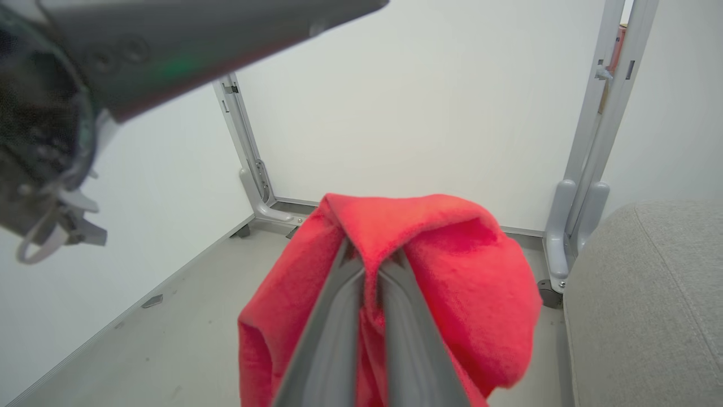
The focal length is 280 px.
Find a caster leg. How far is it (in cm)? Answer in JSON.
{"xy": [551, 295], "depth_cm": 61.4}
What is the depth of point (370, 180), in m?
0.888
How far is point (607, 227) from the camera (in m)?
0.423
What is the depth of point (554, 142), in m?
0.632
